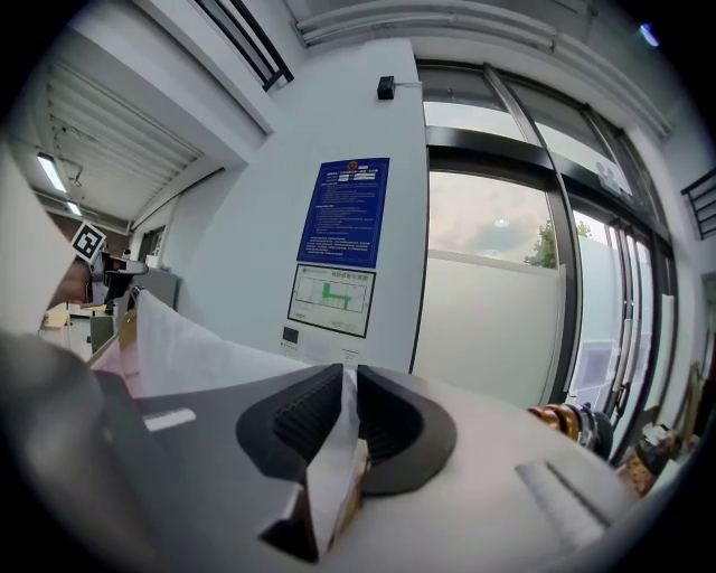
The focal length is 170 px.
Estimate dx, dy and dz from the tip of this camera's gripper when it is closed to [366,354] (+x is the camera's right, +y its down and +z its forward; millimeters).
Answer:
(39, 163, 389)

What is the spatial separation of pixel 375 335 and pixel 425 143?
0.760m

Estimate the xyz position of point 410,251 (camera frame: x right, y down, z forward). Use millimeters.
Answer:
(168, -102, 507)

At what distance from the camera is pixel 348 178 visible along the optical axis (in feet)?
1.951

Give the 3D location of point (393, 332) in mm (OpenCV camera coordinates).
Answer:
(111, 147, 488)

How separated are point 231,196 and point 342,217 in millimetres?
818

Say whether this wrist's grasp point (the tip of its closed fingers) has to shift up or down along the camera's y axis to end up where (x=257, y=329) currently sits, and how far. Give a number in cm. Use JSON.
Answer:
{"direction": "down", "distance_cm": 13.2}

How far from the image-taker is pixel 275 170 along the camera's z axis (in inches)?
29.11

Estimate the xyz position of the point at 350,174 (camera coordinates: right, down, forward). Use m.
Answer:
(-0.021, -0.432, 0.596)

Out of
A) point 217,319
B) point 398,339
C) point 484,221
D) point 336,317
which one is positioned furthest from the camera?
point 484,221

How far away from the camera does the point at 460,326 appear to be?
73.7cm

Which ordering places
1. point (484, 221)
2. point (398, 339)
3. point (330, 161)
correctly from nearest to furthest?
1. point (398, 339)
2. point (330, 161)
3. point (484, 221)

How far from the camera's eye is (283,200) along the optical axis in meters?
0.679

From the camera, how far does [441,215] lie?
84.8 centimetres

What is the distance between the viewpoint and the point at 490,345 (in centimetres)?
68.9

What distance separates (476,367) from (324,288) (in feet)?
2.683

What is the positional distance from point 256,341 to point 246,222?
580 millimetres

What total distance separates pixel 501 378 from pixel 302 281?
3.517ft

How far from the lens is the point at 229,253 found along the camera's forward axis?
741mm

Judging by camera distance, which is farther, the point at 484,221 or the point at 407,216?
the point at 484,221

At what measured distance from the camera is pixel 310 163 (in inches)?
26.26

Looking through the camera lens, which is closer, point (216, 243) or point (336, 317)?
point (336, 317)

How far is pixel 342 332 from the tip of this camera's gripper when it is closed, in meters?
0.431

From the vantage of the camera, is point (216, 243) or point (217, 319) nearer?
point (217, 319)

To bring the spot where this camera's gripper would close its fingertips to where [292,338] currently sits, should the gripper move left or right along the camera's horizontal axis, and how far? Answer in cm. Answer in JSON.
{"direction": "left", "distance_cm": 21.9}

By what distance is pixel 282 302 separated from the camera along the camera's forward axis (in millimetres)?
600

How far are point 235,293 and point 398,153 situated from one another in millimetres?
924
